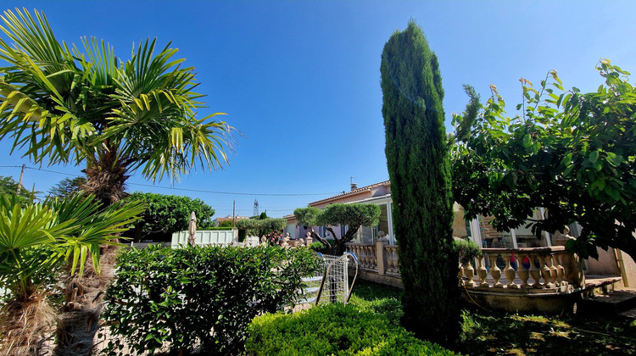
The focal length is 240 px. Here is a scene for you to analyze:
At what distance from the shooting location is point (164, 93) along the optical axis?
3.34 metres

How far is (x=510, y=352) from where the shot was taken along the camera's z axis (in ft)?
13.0

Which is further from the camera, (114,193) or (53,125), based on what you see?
(114,193)

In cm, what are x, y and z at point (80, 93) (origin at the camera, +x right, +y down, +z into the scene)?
(-309, -109, 314)

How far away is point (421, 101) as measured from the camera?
15.4 ft

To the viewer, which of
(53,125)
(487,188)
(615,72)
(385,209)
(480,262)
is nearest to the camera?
(53,125)

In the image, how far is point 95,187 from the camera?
321cm

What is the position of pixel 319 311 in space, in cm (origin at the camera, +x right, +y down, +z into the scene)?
(2, 161, 292)

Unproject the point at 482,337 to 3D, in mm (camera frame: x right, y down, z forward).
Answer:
(3047, 2953, 4473)

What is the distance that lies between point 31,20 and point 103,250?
284cm

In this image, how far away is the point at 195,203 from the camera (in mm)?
18547

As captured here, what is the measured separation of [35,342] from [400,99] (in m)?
6.23

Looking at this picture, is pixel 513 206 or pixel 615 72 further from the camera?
pixel 513 206

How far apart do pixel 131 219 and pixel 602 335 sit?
321 inches

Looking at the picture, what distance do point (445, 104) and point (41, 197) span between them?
639 centimetres

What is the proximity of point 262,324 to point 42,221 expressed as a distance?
2.30 m

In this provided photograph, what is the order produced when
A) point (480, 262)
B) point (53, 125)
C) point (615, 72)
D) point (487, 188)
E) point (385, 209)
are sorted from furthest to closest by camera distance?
1. point (385, 209)
2. point (480, 262)
3. point (487, 188)
4. point (615, 72)
5. point (53, 125)

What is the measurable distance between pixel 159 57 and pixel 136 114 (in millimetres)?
866

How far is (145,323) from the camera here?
327cm

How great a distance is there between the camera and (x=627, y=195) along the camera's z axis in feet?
9.43

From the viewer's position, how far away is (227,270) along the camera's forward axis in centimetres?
377

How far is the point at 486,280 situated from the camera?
683 cm

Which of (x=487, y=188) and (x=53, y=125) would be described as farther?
(x=487, y=188)
